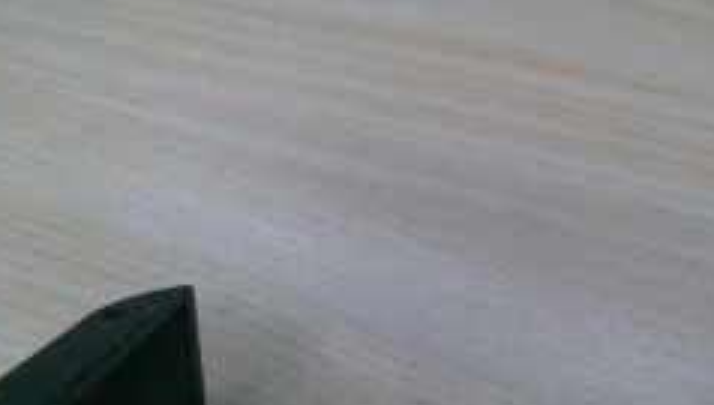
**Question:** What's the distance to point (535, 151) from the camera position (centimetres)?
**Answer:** The camera is 12.0 cm from point (535, 151).

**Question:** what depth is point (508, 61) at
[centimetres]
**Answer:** Estimated at 13.2 cm.

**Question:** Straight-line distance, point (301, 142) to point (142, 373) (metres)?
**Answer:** Roughly 0.064 m in a straight line.

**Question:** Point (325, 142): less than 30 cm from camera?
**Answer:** Yes

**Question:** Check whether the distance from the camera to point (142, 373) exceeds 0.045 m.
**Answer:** Yes

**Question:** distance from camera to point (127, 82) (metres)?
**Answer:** It's 0.140 m away.

